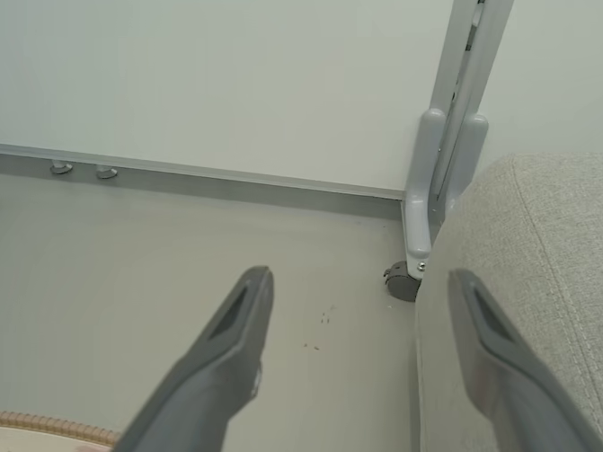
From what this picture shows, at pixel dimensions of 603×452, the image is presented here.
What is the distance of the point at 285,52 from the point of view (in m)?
0.657

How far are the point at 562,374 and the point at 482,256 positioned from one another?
0.418 feet

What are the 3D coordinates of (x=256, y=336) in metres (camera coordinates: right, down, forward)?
(-0.010, 0.024, 0.095)

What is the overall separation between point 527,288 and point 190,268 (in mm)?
541

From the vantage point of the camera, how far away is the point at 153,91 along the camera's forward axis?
72.2 centimetres

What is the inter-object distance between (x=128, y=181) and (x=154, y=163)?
0.374 feet

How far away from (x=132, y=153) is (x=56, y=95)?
0.463 feet

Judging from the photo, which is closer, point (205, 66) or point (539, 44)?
point (539, 44)

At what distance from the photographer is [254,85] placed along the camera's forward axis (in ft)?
2.279

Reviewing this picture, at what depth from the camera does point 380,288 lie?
2.256 ft

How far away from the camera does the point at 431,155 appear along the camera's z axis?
707mm

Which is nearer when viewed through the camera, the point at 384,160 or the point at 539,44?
the point at 539,44

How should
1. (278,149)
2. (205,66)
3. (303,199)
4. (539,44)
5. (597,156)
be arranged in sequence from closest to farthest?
(597,156), (539,44), (205,66), (278,149), (303,199)

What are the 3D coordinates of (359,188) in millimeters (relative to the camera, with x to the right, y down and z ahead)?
(104, -66, 780)

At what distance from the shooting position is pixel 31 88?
2.457 feet

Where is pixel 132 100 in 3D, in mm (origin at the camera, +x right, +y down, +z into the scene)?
(-269, -200, 737)

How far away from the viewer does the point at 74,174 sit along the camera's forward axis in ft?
2.946

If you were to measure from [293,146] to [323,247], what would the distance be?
0.582ft

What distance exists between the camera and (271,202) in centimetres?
85.2

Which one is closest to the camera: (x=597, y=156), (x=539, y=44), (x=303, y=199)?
(x=597, y=156)

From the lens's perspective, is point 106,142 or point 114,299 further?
point 106,142

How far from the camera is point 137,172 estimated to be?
0.909 m

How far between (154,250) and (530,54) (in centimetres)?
64.6
